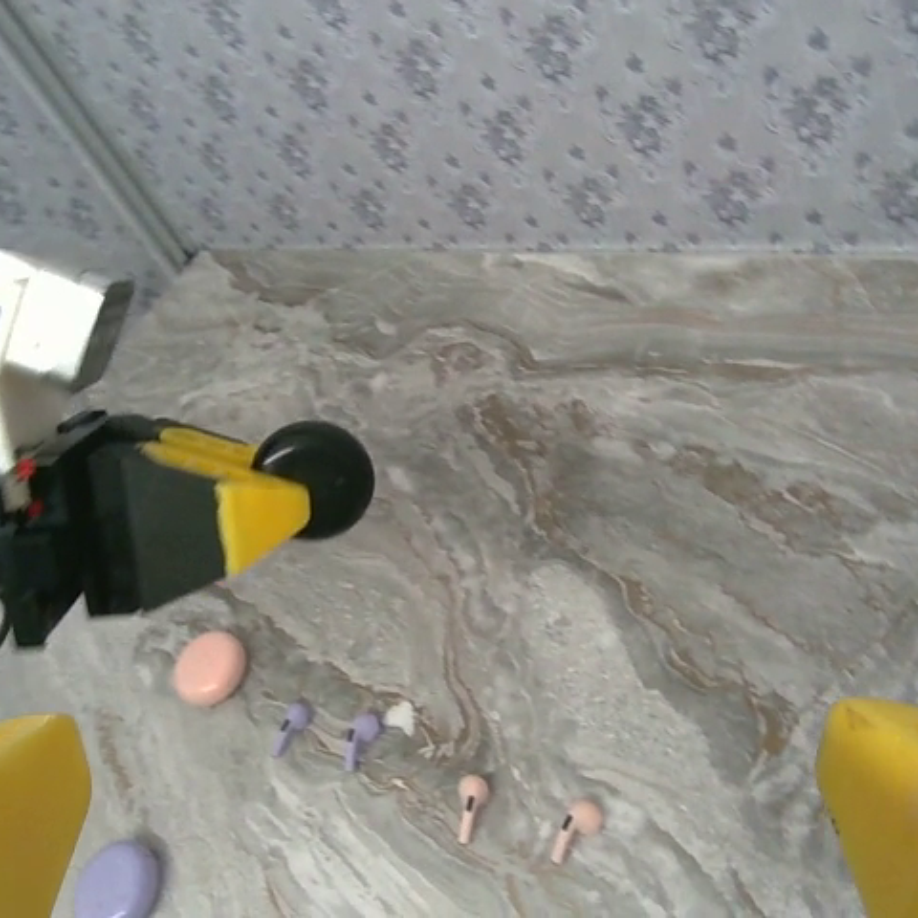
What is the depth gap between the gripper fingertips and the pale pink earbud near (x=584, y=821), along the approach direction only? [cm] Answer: 18.0 centimetres
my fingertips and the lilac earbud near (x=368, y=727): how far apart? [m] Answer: 0.358 metres
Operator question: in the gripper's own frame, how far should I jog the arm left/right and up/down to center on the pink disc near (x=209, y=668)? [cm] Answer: 15.1 centimetres to the left / 25.3 centimetres down
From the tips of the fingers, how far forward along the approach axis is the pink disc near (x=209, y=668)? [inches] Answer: 12.1 inches
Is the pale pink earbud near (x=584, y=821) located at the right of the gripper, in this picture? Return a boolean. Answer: True
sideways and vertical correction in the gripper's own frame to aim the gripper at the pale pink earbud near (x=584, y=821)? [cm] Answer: 6.7 centimetres to the right / 23.9 centimetres down
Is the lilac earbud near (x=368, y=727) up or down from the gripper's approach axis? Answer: Down
